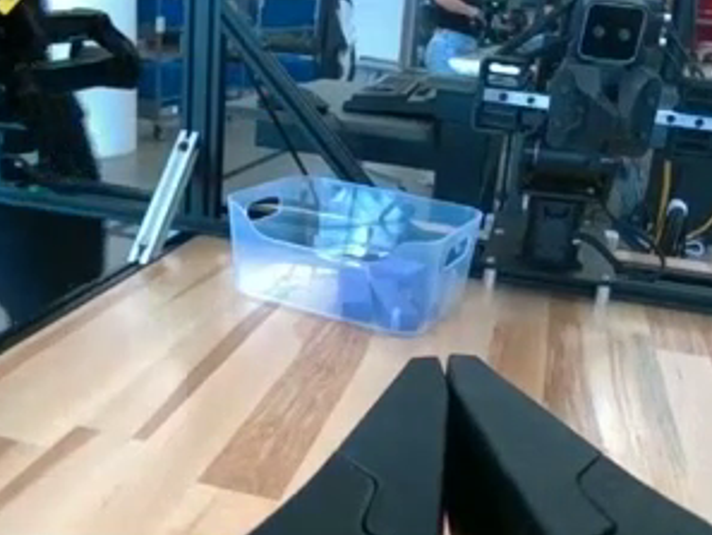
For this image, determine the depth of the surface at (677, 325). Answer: 68.9cm
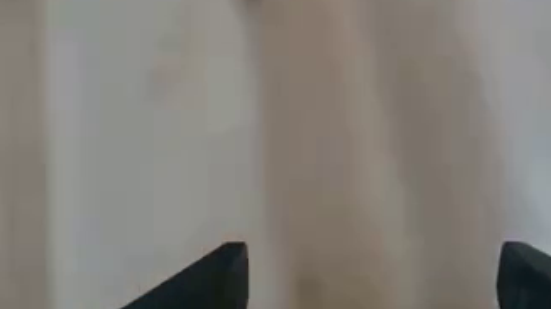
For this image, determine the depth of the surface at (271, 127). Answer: 21.5cm
